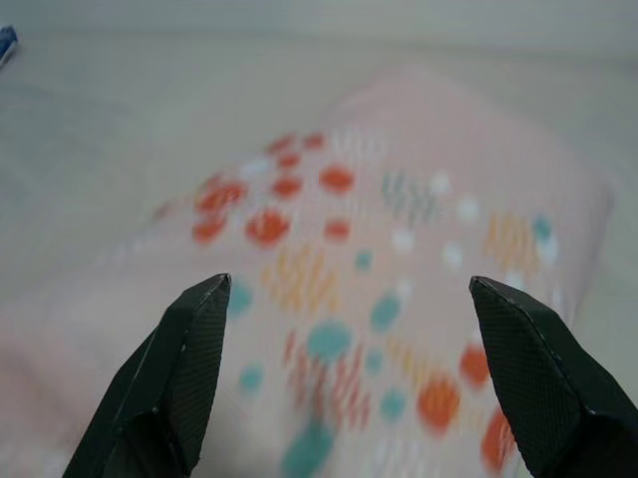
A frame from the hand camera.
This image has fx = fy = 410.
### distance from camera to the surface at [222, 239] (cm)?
29.6

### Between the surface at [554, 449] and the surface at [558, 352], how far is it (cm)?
1.7

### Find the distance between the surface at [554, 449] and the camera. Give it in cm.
7.4

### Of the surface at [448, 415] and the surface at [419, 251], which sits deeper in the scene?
surface at [419, 251]

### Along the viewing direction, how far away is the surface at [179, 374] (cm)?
7.4

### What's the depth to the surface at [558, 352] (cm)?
7.6

